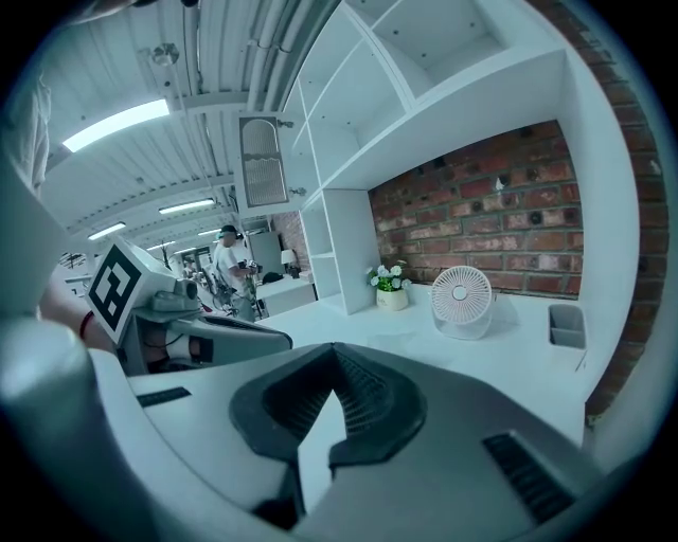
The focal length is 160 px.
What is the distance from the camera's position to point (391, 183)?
64.2 cm

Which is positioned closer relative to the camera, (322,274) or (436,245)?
(436,245)

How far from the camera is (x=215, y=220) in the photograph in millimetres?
3482

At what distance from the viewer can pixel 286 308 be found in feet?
4.517

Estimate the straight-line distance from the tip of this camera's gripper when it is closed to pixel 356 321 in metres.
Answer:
0.505

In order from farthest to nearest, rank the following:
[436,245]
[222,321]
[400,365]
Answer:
[436,245] > [222,321] > [400,365]

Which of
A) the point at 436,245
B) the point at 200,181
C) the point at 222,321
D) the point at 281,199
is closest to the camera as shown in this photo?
the point at 222,321

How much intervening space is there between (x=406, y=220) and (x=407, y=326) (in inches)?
16.79

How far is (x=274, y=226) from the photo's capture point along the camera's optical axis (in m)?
2.960

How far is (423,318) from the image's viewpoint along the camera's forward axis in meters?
0.486

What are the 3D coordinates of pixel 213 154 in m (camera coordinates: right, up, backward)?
(-1.937, 1.782, -1.830)

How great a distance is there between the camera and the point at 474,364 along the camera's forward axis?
250 millimetres

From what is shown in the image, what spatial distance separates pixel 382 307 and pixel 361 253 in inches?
9.33

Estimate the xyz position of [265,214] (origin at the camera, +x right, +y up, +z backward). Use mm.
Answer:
(-350, 260, -727)

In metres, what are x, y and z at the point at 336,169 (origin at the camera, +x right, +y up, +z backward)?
(-0.003, 0.394, -0.589)

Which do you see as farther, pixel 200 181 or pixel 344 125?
pixel 200 181

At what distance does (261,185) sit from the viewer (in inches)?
27.99

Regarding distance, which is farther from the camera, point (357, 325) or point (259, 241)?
point (259, 241)

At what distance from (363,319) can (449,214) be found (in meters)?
0.489

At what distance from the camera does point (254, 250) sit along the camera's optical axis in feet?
8.210

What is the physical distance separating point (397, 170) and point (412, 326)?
52.4cm

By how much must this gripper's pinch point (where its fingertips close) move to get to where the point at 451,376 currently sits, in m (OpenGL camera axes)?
(0.058, 0.004, 0.052)

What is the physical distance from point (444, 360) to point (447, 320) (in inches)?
3.80

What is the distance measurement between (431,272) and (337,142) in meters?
0.675

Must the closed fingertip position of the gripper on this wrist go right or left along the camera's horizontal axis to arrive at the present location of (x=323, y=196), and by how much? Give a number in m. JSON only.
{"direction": "left", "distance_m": 0.043}

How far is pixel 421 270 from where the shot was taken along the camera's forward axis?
2.082ft

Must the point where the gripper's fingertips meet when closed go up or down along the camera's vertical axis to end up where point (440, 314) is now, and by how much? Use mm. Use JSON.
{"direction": "down", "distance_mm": 66}
